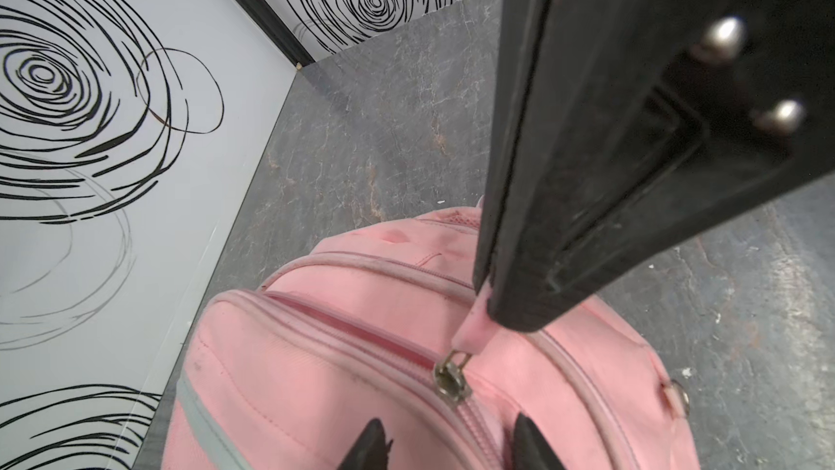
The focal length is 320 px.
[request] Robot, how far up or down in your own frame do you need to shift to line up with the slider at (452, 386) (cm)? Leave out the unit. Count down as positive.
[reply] -1.0
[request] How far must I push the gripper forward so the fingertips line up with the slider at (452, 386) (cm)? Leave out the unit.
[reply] 0.8
